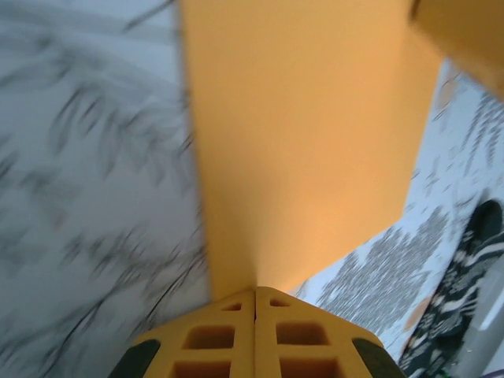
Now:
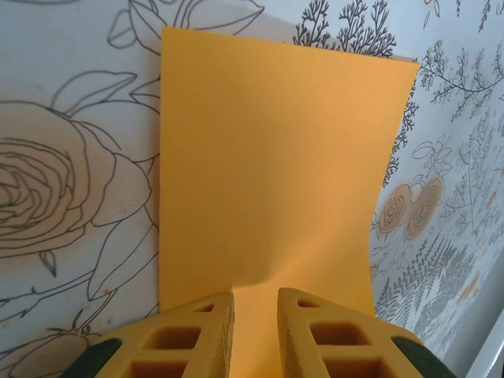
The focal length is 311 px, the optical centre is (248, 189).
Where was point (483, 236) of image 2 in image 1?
out of view
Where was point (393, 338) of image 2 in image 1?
on the gripper
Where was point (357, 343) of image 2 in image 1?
on the gripper
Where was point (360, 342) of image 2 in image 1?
on the gripper
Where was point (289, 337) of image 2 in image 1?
on the gripper
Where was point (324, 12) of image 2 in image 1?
out of view
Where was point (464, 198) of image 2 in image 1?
out of view
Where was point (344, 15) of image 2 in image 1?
out of view
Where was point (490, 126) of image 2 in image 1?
out of view
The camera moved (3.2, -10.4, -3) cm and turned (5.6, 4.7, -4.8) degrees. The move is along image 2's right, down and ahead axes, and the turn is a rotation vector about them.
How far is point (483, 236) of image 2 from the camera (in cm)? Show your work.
In image 1: out of view, so can't triangulate
Depth by eye ≈ 34.4 cm
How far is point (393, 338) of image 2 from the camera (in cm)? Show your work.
In image 1: it moves with the camera, so can't triangulate
Depth by eye ≈ 6.2 cm
